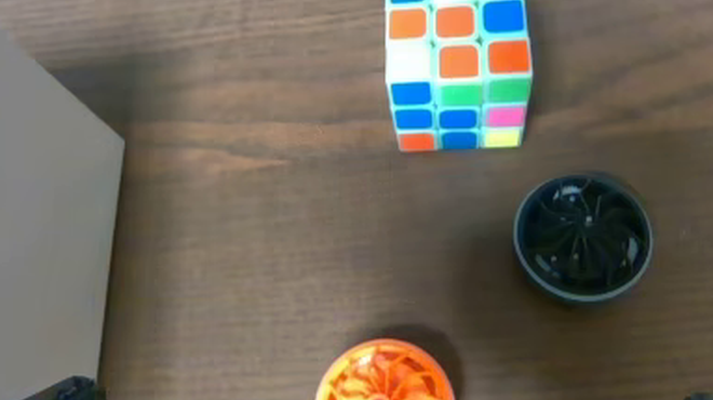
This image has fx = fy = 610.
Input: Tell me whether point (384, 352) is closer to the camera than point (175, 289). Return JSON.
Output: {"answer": true}
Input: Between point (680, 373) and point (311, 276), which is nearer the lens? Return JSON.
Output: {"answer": "point (680, 373)"}
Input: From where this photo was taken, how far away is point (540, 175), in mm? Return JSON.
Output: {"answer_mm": 265}
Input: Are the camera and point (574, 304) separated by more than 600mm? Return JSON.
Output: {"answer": false}
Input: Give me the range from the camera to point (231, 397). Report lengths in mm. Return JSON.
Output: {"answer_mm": 253}
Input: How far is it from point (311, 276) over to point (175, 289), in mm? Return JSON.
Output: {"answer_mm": 64}
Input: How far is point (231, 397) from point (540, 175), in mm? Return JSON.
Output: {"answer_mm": 163}
